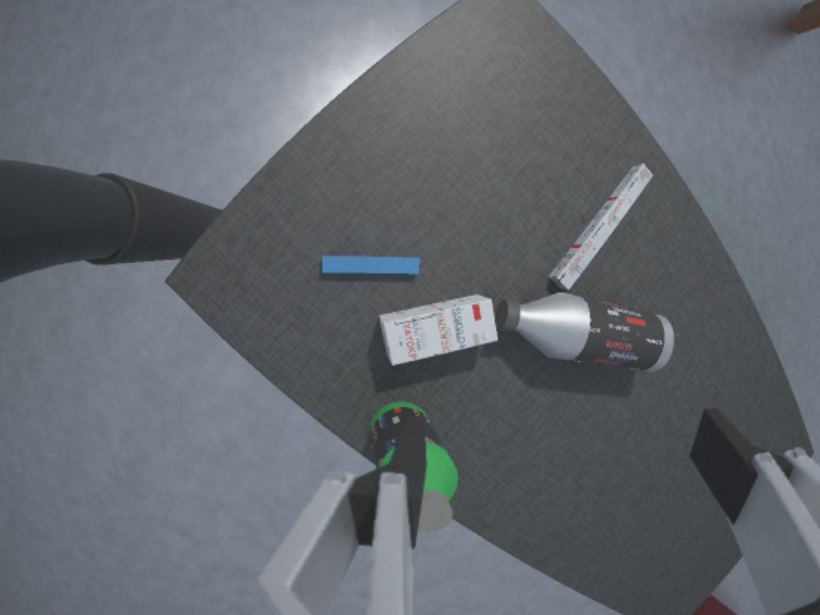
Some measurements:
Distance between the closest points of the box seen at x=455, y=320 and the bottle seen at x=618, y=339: 6 millimetres
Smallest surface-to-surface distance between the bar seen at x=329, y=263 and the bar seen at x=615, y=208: 142 millimetres
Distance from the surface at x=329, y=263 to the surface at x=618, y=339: 289 millimetres
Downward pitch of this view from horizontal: 78°
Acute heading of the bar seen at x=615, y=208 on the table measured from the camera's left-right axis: 49°
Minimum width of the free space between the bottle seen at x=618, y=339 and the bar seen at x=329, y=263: 83 millimetres
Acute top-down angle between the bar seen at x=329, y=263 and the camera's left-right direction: 1°
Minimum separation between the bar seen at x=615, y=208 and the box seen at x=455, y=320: 83 millimetres
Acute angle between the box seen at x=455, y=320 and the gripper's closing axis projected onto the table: 11°
